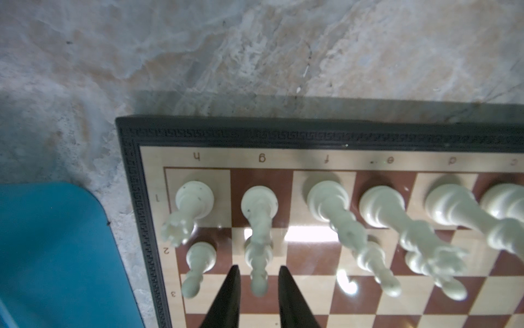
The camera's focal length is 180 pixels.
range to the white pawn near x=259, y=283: 0.081 m
